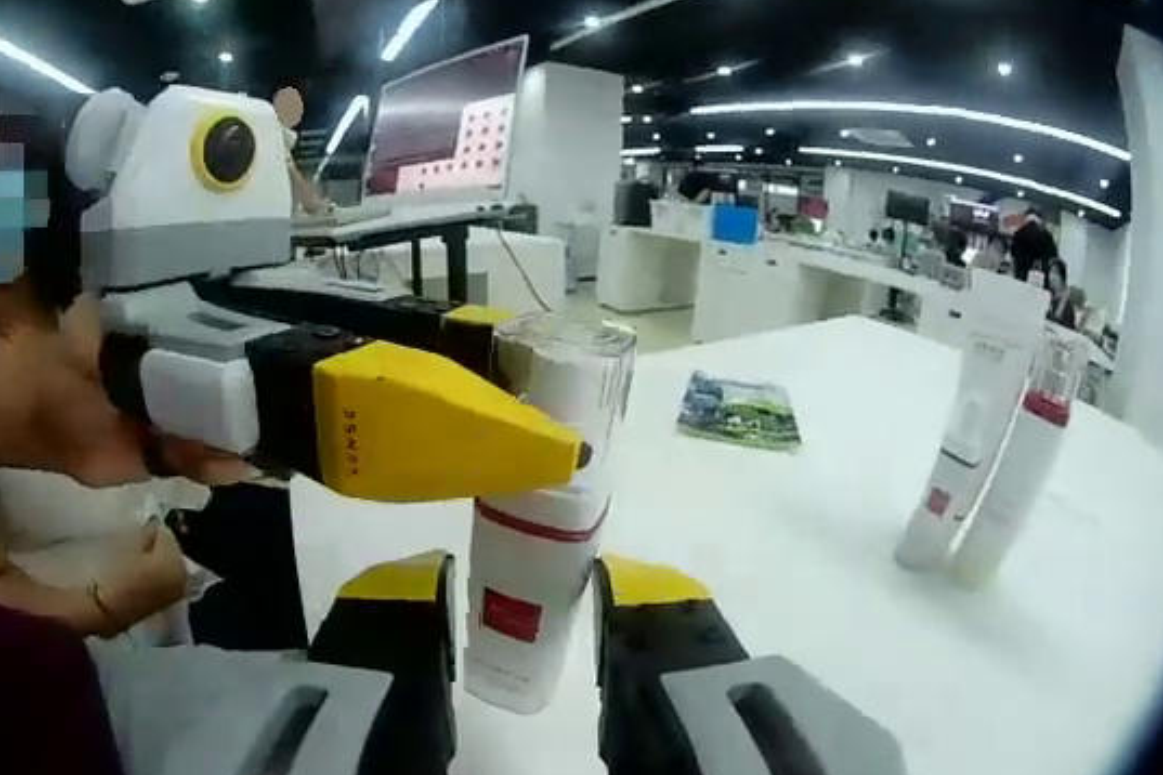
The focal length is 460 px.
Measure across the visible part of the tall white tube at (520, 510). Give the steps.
Physical span ≈ 2.9 cm
Edge pixels: (475, 505), (602, 521)
Span in pixels = √((602 − 475)² + (521 − 505)²) = 128 px
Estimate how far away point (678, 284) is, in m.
3.64
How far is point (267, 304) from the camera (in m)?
0.14
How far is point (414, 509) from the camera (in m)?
0.28
